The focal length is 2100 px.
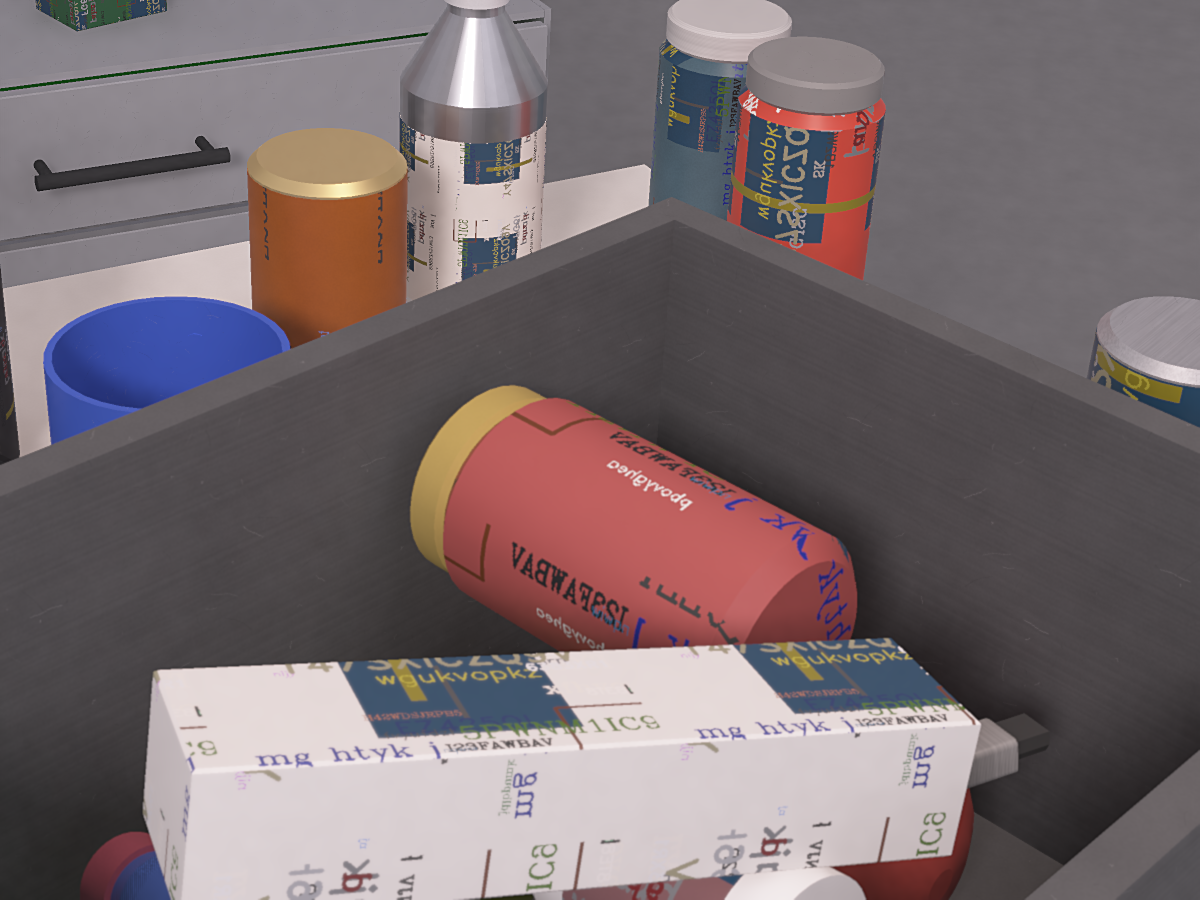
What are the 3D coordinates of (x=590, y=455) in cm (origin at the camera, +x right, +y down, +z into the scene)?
(-0.3, 0.2, 62.6)

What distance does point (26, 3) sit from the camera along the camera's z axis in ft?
5.088

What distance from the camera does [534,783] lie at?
1.528ft

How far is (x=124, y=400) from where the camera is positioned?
2.705 feet

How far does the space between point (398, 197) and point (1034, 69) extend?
8.094ft

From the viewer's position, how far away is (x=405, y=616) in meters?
0.700

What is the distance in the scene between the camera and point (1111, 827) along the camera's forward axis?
1.523 feet

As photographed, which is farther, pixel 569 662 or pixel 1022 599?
pixel 1022 599

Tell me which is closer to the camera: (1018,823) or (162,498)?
(162,498)

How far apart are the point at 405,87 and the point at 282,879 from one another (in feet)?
1.833

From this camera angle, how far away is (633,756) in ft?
1.551

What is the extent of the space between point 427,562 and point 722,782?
0.763ft

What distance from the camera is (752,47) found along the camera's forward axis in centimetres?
98.7

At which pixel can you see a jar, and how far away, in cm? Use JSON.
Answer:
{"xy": [809, 148], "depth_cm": 92.0}

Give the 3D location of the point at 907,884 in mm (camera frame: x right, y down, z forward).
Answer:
(90, 127, 614)

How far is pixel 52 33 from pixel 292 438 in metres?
0.972

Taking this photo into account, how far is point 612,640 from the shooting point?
1.977 feet

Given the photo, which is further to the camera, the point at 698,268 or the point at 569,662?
the point at 698,268
